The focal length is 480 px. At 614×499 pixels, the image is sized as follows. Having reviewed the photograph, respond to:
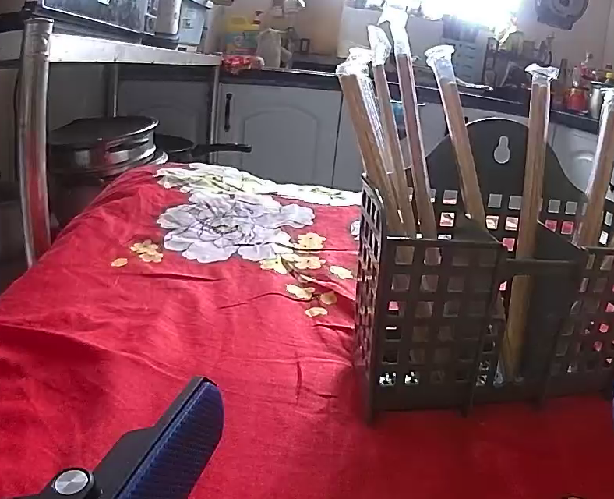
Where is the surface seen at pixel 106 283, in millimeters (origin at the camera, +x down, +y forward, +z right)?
(27, 381, -171)

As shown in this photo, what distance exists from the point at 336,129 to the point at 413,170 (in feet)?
4.59

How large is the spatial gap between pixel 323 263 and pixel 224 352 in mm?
166

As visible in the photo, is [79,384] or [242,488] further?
[79,384]

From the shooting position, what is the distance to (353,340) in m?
0.32

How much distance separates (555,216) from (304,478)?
0.23 metres

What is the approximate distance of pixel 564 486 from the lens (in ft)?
0.64

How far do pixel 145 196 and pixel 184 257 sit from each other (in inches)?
5.79

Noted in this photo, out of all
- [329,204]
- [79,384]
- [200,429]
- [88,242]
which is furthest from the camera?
[329,204]

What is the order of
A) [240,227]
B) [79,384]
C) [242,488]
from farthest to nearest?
[240,227] > [79,384] > [242,488]

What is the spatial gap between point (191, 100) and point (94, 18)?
0.99 m

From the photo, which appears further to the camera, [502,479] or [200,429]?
[502,479]

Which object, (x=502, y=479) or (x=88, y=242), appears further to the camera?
(x=88, y=242)

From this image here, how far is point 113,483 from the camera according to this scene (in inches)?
3.01

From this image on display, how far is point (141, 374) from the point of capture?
263 mm

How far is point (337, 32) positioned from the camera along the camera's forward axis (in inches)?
77.95

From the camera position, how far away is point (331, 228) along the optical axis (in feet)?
1.69

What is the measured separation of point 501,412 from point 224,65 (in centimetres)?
147.8

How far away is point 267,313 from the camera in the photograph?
353 mm

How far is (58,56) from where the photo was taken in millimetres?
434

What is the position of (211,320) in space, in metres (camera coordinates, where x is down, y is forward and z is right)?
(0.049, 0.338, -0.069)

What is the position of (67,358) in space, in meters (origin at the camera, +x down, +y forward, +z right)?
(0.065, 0.267, -0.152)

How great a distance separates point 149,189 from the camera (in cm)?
56.1
